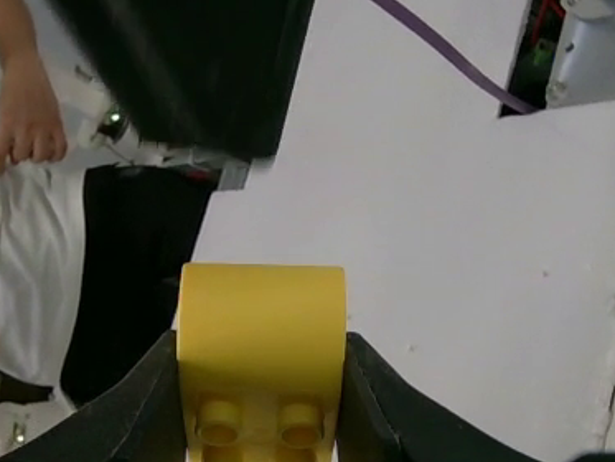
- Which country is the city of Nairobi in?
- Nairobi is in Kenya.
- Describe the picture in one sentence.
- A yellow toy-like block is held between dark gripper fingers above a white surface, with a purple cable at the top and a person's hand at the left.
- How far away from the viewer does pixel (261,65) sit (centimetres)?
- 10.1 centimetres.
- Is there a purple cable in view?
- Yes, a purple cable runs across the top of the photo.
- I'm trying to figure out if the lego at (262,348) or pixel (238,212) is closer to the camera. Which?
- The lego at (262,348).
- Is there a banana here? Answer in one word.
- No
